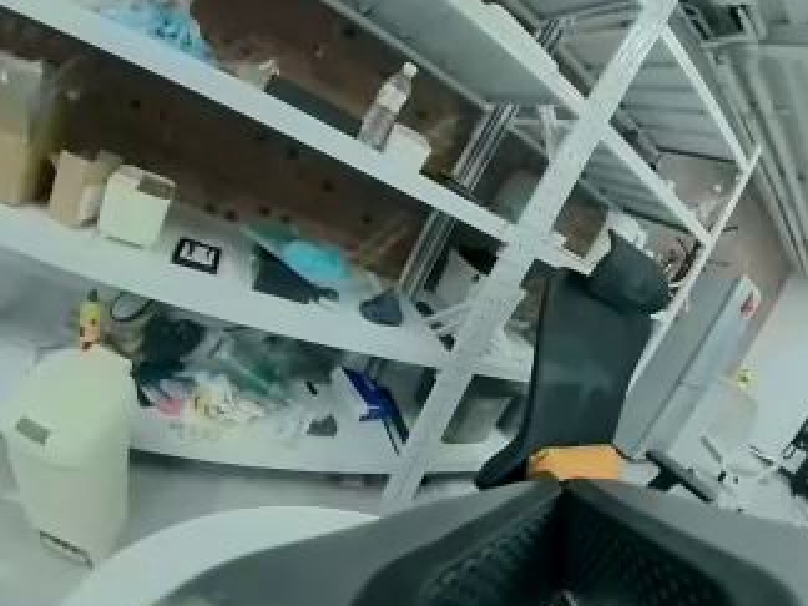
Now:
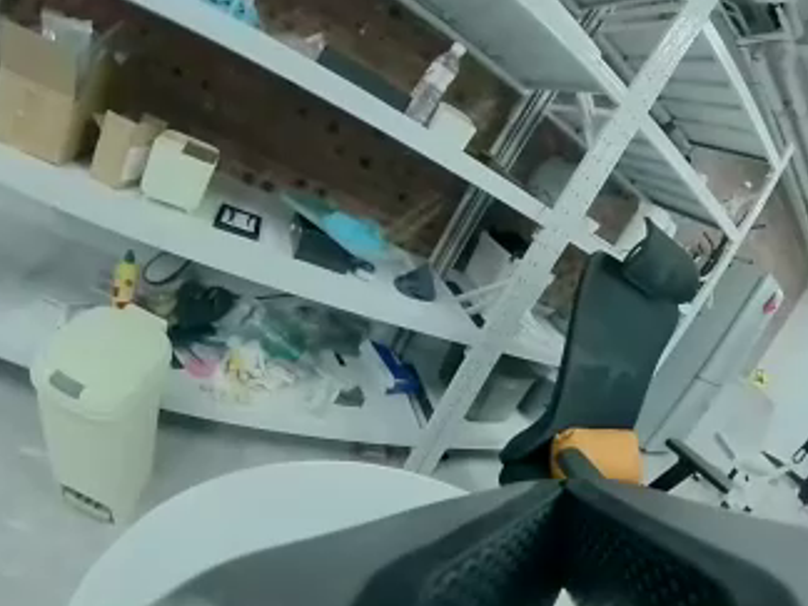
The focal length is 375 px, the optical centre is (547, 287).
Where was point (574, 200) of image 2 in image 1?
[538, 215]
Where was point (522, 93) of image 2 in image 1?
[484, 108]
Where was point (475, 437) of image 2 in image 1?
[453, 459]
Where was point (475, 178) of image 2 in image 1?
[433, 199]
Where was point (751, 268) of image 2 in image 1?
[726, 270]
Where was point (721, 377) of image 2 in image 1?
[704, 381]
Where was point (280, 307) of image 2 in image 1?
[248, 338]
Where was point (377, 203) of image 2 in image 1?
[343, 226]
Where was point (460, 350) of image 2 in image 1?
[430, 373]
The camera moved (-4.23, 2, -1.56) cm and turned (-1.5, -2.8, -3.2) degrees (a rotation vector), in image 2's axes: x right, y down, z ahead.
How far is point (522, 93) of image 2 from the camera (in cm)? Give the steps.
Same point in image 1: (484, 108)
Lens distortion: too large to triangulate
Depth by eye ≈ 140.5 cm
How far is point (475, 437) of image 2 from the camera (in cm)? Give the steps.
Same point in image 1: (453, 459)
Lens distortion: too large to triangulate
Depth by eye ≈ 131.0 cm
